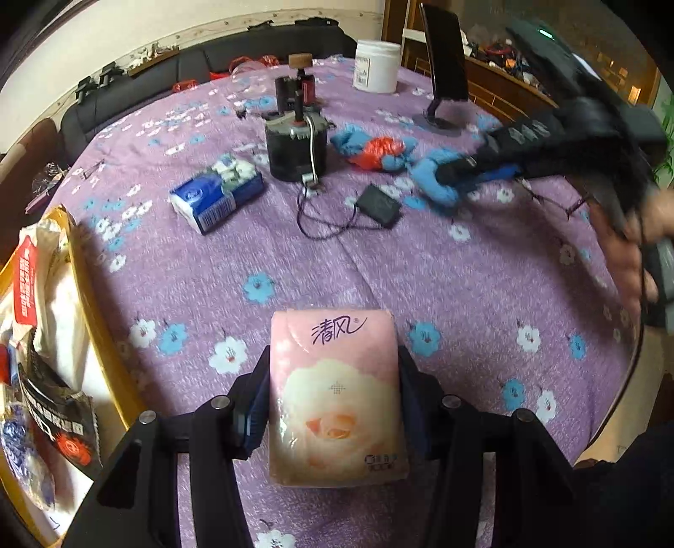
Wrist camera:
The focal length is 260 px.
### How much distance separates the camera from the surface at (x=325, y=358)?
99 millimetres

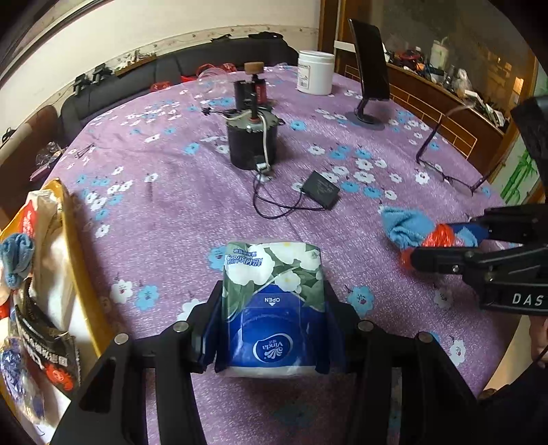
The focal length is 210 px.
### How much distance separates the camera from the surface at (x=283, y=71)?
528 millimetres

